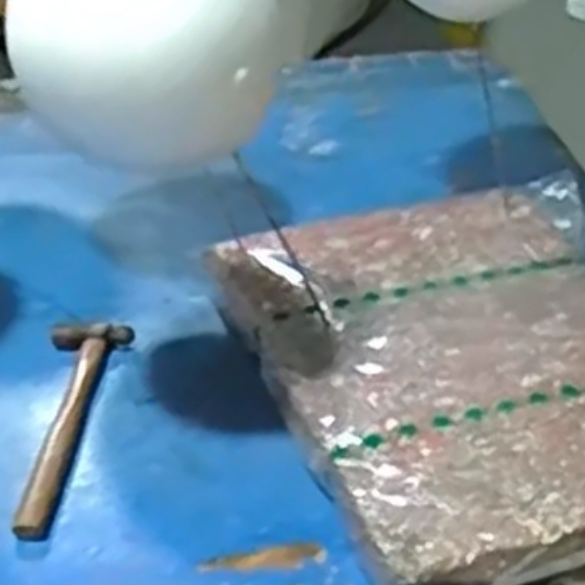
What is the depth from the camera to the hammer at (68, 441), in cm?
98.9
